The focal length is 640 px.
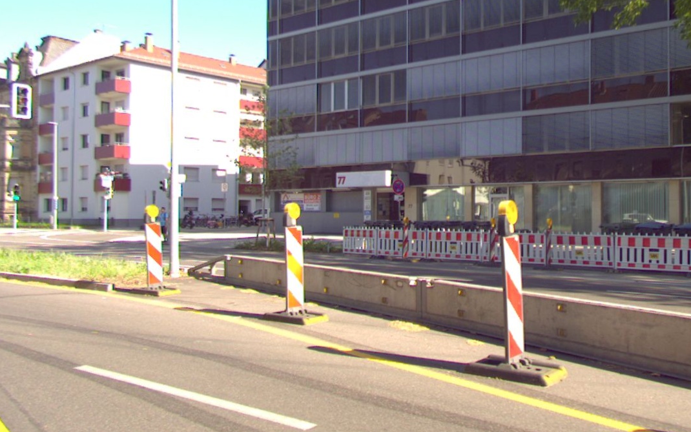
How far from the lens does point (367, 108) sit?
37.8 metres

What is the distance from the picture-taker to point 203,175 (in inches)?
2495

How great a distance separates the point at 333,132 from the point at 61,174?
35528 mm

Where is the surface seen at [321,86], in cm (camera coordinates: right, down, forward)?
(-133, -788, 4059)

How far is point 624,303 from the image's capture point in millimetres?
9560

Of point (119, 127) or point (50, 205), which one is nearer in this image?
point (119, 127)

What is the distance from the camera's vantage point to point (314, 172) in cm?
4109

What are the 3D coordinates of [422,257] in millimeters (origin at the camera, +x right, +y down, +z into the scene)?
(2663, 1385, 21763)

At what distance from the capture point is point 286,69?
42.8 metres

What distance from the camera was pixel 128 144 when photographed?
5873 centimetres

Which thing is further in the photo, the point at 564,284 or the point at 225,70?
the point at 225,70

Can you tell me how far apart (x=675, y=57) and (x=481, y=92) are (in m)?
9.78

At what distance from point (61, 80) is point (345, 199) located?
37.2 metres

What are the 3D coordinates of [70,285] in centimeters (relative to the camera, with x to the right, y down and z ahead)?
(-507, 126, 1305)

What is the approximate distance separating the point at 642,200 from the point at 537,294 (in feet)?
65.5

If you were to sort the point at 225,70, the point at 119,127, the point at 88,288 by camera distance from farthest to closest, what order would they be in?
1. the point at 225,70
2. the point at 119,127
3. the point at 88,288

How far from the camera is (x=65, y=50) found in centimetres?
7124

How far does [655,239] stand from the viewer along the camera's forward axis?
16369 mm

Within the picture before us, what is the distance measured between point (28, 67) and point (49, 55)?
2309 millimetres

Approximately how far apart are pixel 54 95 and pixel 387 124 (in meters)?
41.2

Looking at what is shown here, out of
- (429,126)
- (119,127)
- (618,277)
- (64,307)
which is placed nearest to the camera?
(64,307)

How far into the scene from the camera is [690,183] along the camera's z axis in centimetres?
2657
